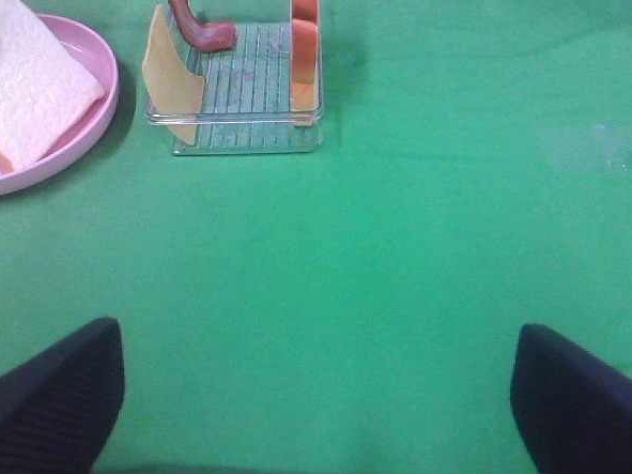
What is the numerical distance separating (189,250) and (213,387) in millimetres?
100

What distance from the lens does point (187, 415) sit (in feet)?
1.050

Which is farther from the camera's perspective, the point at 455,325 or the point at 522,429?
the point at 455,325

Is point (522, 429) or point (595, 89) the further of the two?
point (595, 89)

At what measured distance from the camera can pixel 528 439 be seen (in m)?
0.115

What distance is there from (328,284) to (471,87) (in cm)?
22.8

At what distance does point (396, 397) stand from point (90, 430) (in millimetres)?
243

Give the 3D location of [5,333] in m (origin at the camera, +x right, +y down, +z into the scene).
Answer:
(-0.198, 0.061, 0.350)

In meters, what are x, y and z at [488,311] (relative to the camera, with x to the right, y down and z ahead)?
(0.112, 0.049, 0.350)

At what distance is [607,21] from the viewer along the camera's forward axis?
1.666 ft

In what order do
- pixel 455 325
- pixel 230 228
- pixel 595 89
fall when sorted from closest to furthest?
pixel 455 325, pixel 230 228, pixel 595 89

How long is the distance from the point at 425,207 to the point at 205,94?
0.705 ft

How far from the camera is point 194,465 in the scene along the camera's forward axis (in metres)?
0.306

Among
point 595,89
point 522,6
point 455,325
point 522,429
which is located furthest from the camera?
point 522,6

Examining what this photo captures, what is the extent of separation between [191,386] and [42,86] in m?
0.278

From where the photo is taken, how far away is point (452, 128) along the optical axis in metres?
0.436

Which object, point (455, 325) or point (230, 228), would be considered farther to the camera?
point (230, 228)

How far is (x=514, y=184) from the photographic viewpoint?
0.405 metres

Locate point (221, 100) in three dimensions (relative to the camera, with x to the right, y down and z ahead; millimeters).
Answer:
(-81, -118, 459)

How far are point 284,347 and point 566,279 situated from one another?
193mm

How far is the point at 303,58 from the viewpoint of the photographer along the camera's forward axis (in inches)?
15.14

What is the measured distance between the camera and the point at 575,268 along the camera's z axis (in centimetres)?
36.6

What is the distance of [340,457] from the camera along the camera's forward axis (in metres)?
0.306
